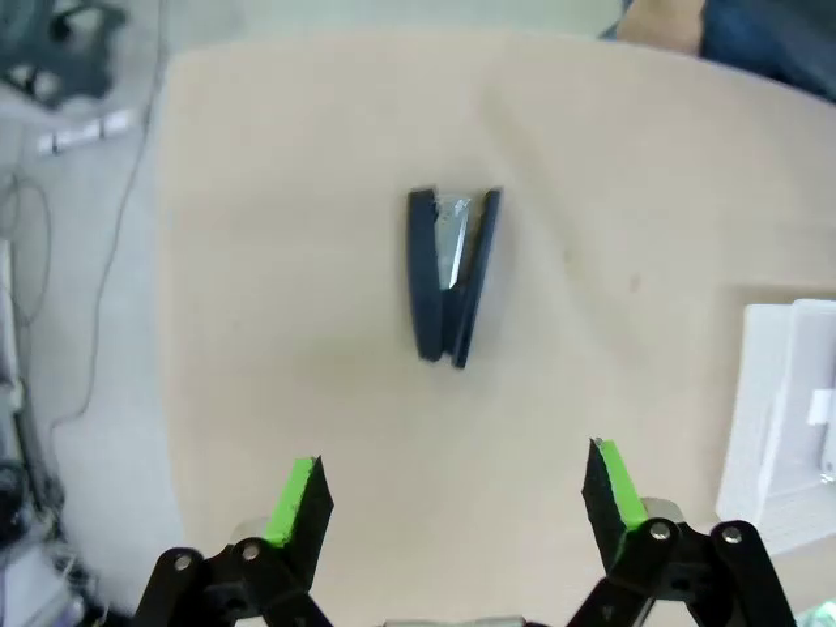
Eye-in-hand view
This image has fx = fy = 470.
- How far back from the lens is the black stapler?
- Approximately 308 mm.
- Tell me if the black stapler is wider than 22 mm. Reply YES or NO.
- YES.
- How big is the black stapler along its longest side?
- Around 107 mm long.
